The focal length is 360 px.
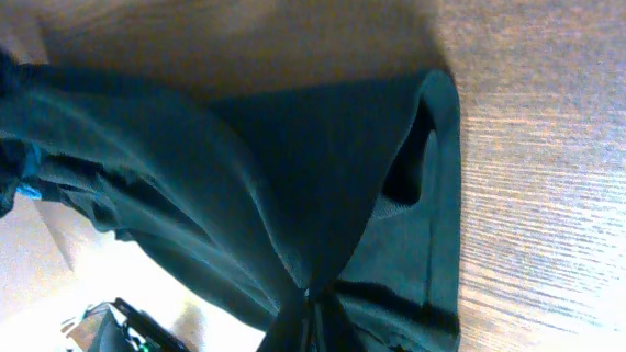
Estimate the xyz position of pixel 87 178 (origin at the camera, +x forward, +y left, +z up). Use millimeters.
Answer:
(440, 281, -3)

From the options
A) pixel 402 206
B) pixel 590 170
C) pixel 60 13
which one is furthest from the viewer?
pixel 60 13

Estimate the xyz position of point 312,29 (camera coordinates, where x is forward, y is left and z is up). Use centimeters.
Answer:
(18.2, 0.0, 7.5)

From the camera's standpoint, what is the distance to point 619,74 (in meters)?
0.117

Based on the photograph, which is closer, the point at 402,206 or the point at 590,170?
the point at 590,170

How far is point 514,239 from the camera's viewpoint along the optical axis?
0.535 ft

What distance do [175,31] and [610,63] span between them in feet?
0.812

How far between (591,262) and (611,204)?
0.028 m

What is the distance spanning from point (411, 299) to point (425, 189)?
78mm

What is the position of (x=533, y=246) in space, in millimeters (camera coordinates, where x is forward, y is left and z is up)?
(159, -99, -32)

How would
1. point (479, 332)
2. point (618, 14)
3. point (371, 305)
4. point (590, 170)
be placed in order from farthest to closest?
point (371, 305)
point (479, 332)
point (590, 170)
point (618, 14)

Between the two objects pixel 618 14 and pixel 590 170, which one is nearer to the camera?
pixel 618 14

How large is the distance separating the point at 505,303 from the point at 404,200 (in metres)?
0.075

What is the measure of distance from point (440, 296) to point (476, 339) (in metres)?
0.032

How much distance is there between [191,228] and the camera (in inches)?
13.02

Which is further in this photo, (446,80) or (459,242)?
(459,242)

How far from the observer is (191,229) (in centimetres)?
33.1

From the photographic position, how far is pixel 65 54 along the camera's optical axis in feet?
1.291

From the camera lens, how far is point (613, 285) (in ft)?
0.475

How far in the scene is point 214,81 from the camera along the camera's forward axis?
249mm

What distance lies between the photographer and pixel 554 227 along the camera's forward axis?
0.150 metres

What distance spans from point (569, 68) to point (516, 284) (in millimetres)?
102

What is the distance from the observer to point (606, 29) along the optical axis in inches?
4.51
